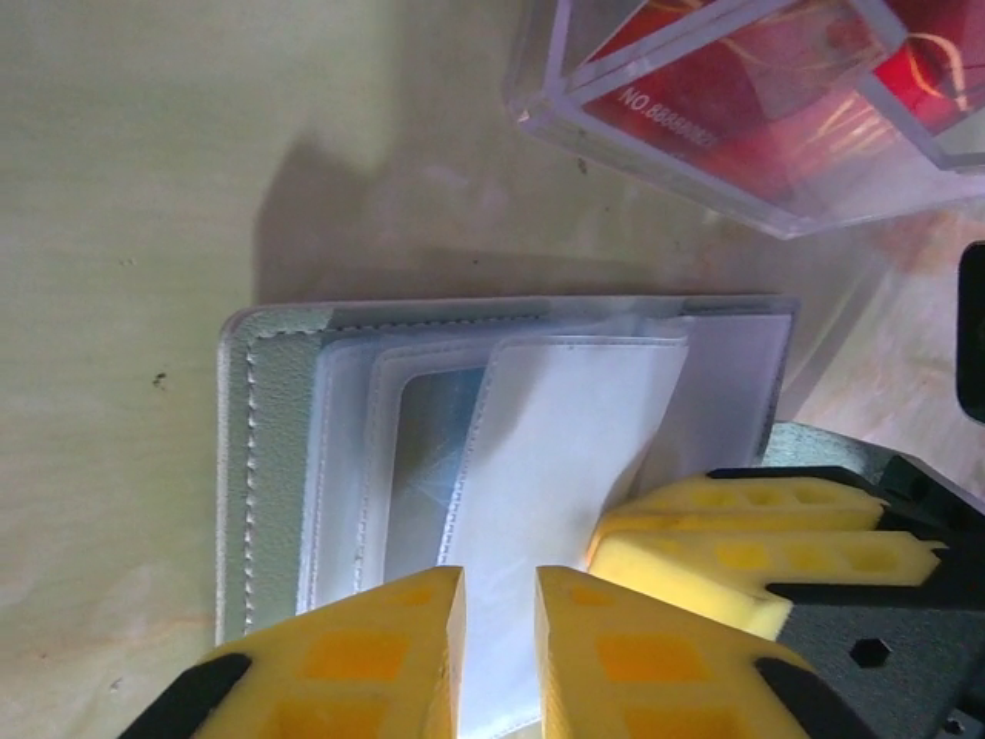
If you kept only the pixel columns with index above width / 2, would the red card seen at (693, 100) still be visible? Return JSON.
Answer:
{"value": "yes"}
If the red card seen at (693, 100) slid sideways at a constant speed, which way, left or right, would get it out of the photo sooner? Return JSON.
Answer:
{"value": "right"}
